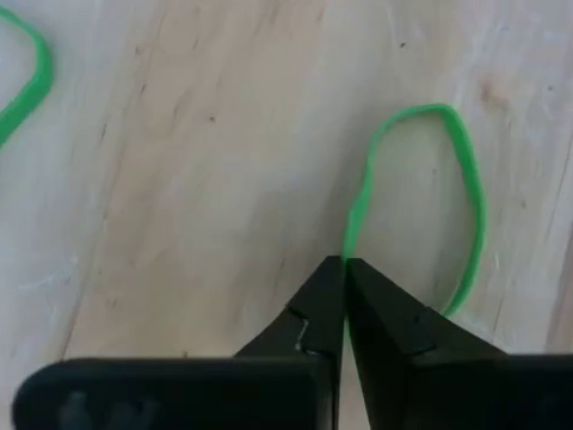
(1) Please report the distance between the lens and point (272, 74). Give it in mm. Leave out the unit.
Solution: 107
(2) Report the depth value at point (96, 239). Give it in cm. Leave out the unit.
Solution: 11
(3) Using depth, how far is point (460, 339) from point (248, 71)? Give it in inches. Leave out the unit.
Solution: 3
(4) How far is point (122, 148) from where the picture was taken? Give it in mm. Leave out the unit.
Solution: 109
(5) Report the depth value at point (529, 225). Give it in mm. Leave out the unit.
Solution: 104
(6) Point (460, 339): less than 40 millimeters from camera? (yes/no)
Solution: No.
